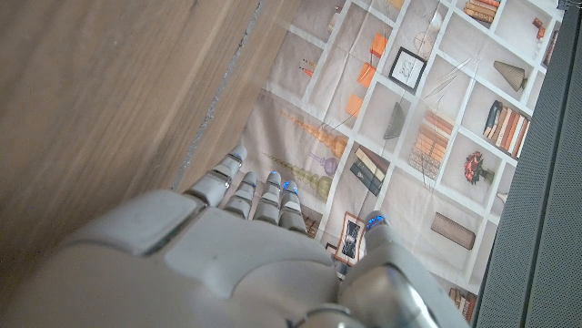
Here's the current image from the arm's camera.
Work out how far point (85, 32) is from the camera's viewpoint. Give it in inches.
It's roughly 3.5 inches from the lens.
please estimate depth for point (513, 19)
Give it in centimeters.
Around 66.1 centimeters.
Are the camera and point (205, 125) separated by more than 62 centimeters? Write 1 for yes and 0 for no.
0
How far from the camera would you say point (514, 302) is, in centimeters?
102.9 centimeters or so.
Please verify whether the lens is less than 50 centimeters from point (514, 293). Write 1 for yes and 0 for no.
0
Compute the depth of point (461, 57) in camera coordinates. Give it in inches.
It's about 24.7 inches away.
